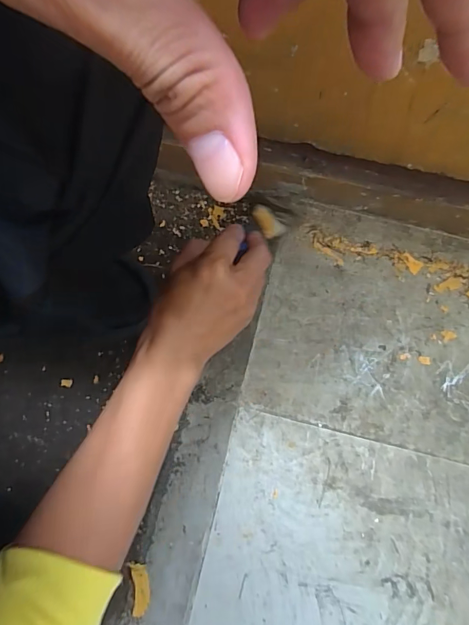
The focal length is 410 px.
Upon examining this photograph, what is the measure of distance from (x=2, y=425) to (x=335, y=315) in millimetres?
404

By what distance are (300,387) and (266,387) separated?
0.122 feet

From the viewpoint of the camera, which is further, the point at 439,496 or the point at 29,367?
the point at 29,367

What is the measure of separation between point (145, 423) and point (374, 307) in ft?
0.937

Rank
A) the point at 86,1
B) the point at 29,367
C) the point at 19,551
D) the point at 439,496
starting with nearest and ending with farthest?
the point at 86,1 < the point at 19,551 < the point at 439,496 < the point at 29,367

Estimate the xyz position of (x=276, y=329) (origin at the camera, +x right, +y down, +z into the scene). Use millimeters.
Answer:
(46, 19, 459)

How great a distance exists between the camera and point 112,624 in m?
0.433

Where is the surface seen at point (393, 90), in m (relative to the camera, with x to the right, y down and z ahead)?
(0.118, -0.165, 0.303)

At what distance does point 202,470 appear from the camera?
44.1cm

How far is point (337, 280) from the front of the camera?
46.6 centimetres

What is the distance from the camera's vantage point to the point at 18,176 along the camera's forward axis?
166mm

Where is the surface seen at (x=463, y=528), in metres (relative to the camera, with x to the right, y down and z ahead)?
(0.228, 0.216, 0.412)

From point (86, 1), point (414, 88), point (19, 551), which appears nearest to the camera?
point (86, 1)

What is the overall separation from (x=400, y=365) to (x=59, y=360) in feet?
1.287

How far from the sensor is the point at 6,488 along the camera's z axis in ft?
1.528

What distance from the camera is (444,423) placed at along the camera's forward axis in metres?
0.432

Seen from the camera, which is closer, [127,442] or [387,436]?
[127,442]

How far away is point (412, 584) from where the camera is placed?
402 mm

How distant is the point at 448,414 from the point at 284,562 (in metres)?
0.226

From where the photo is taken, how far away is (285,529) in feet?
1.363

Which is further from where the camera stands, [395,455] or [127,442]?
[395,455]

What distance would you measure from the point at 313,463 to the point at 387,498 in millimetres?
81

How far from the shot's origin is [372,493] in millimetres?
420
